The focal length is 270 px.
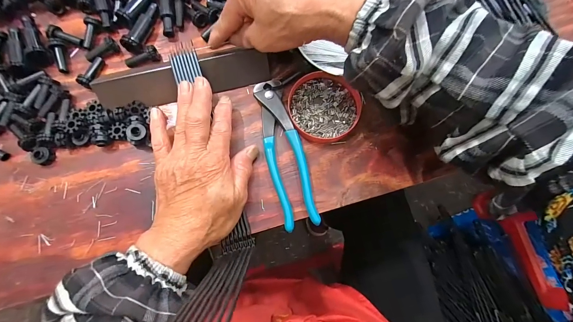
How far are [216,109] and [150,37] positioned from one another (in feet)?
0.474

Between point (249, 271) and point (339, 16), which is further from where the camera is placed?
point (249, 271)

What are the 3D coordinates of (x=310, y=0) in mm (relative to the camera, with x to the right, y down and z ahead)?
(19, -127, 212)

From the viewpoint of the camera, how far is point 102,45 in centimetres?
31.8

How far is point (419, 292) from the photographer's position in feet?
1.452

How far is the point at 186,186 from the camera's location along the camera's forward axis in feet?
0.802

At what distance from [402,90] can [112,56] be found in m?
0.331

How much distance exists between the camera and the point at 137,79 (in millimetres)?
305

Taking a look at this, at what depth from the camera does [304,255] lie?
101.5cm

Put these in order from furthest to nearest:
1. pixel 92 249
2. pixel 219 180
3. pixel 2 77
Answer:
1. pixel 2 77
2. pixel 92 249
3. pixel 219 180

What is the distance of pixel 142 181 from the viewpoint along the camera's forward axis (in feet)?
0.954

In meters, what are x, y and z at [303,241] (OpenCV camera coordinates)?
(0.065, 0.307, 1.024)

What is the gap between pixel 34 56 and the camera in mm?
307

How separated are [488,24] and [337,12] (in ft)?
0.340

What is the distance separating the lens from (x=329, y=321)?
430 mm

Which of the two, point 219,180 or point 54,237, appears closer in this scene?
point 219,180

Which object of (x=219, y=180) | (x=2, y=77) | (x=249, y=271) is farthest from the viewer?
(x=249, y=271)

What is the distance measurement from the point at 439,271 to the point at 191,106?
97.2 centimetres

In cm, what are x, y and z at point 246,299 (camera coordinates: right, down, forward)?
(-7.3, 25.6, 49.4)

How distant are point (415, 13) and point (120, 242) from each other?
1.074ft

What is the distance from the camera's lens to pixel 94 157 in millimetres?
298

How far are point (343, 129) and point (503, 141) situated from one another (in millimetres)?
148

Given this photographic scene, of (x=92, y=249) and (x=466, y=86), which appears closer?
(x=466, y=86)
